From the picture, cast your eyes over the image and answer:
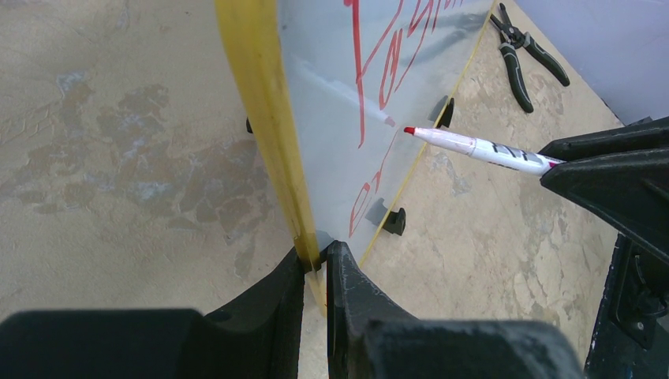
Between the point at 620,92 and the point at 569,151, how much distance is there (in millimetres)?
590

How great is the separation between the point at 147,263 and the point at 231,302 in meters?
0.192

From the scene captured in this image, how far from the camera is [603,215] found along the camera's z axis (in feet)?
0.514

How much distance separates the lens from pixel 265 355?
0.058 metres

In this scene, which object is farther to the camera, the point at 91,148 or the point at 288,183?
the point at 91,148

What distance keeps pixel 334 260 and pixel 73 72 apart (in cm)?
26.7

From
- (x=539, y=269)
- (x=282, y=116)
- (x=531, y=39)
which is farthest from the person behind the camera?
(x=531, y=39)

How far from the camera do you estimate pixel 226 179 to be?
0.914ft

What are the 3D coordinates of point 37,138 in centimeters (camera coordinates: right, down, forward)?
(-21.2, -3.8, 23.4)

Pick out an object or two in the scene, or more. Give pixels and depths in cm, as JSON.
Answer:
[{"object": "marker", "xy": [481, 148], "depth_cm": 16.1}]

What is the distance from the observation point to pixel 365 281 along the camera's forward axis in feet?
0.335

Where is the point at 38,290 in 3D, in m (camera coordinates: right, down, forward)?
(-0.192, 0.062, 0.213)

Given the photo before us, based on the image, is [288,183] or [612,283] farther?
[612,283]

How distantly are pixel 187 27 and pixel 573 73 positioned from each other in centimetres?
57.9

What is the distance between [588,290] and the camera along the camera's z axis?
422 millimetres

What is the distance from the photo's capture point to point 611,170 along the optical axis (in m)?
0.144

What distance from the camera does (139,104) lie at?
267 millimetres

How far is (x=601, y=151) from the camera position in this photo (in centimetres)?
15.6
